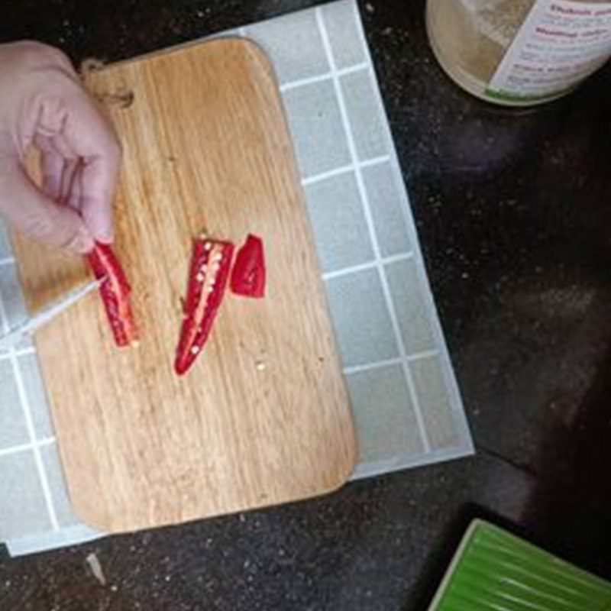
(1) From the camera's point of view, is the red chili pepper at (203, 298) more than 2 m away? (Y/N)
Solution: N
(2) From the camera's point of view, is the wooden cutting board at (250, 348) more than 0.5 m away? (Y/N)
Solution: Y
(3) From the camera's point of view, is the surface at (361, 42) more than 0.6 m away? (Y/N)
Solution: Y
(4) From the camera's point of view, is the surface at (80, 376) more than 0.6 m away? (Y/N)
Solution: Y
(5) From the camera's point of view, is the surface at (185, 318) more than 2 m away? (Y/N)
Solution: N
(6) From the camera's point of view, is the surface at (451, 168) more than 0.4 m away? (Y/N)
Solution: Y
